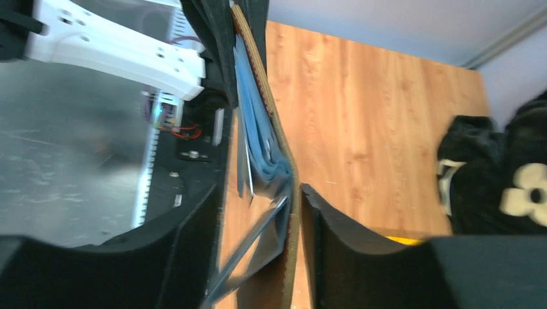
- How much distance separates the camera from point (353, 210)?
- Approximately 0.569 m
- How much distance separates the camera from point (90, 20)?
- Approximately 0.313 m
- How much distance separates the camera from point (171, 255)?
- Approximately 0.076 m
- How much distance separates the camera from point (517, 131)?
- Approximately 0.526 m
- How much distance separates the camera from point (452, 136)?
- Approximately 0.653 m
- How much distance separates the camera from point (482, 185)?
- Approximately 0.533 m
